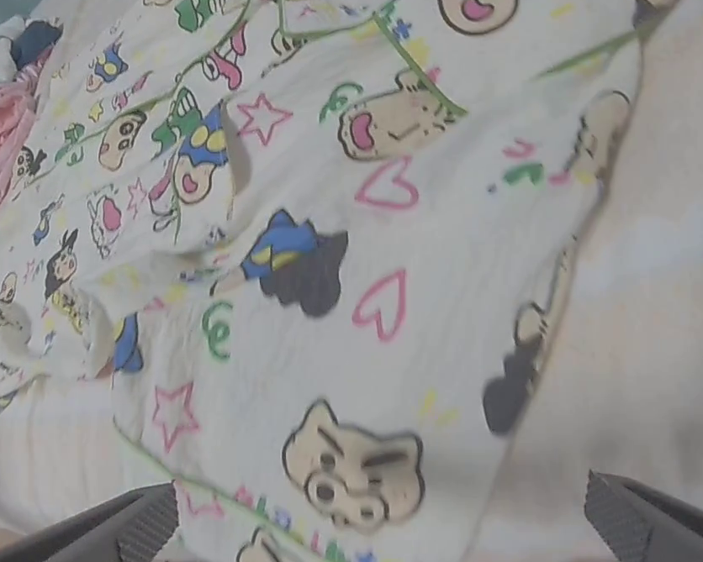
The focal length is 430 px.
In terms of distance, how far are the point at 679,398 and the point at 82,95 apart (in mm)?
497

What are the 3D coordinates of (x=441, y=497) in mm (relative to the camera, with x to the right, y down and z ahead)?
(27, 66, 123)

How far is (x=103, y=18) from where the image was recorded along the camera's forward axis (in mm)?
488

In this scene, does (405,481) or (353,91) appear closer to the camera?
(405,481)

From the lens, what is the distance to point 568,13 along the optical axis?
0.116 m

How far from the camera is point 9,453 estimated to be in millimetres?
283

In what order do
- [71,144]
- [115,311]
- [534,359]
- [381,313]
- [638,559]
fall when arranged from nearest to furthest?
[638,559] → [534,359] → [381,313] → [115,311] → [71,144]

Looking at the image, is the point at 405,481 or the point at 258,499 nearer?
the point at 405,481

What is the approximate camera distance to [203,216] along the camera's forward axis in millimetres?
188

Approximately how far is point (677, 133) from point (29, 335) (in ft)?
1.231

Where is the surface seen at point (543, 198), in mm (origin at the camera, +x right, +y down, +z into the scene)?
(54, -23, 114)

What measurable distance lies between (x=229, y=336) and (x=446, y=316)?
0.083 meters

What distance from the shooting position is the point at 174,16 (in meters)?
0.304

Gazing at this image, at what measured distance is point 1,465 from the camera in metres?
0.292

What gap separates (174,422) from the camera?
0.170m

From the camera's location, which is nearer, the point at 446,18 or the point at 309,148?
the point at 446,18

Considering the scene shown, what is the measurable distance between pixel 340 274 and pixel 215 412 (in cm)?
7.6

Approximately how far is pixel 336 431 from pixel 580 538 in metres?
0.082

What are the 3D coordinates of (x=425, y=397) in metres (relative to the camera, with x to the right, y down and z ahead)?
(0.022, 0.035, 0.125)

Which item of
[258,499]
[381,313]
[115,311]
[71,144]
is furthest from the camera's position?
[71,144]

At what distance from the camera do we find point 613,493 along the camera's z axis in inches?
3.01

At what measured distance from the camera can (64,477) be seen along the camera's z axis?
0.774 feet

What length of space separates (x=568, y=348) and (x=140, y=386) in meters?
0.163
